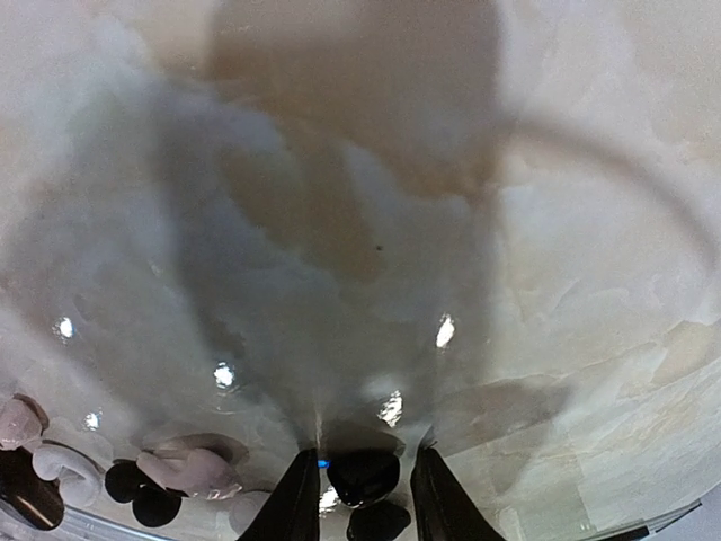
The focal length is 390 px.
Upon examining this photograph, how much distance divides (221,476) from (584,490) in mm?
152

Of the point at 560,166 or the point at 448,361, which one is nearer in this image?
the point at 560,166

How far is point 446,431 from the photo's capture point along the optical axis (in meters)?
0.09

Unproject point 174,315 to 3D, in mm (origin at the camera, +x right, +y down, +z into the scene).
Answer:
(-34, 8, 63)

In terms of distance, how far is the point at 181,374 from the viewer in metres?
0.07

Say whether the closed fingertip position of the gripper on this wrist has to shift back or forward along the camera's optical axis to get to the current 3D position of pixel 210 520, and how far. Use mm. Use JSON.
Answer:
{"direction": "forward", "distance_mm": 33}

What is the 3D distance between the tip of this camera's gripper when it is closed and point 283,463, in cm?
2.3

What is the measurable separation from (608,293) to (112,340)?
101 mm

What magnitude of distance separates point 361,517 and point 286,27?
13.1cm

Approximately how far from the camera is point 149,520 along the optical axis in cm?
9.5

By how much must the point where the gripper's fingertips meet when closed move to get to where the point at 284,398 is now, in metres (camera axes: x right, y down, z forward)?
(-0.018, -0.025, -0.016)

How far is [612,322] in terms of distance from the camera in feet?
0.23

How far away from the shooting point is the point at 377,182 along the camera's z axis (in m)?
0.05

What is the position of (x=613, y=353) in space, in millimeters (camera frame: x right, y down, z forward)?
(60, 20, 77)

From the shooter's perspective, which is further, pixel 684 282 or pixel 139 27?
pixel 684 282

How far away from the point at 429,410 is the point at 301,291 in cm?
4.3

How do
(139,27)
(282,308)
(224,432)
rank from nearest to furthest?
(139,27)
(282,308)
(224,432)

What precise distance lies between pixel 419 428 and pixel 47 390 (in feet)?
0.33

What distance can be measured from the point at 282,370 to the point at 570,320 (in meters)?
0.06

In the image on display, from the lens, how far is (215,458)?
8.8 cm

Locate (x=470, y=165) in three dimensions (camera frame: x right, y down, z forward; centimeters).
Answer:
(1.5, -1.4, 5.1)

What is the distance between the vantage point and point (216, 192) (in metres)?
0.05

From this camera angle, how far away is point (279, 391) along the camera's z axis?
0.249 feet

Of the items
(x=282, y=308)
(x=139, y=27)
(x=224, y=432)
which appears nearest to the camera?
(x=139, y=27)

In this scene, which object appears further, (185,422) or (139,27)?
(185,422)

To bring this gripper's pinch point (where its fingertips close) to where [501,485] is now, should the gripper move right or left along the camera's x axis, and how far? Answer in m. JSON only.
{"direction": "right", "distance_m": 0.048}

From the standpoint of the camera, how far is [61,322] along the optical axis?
0.06m
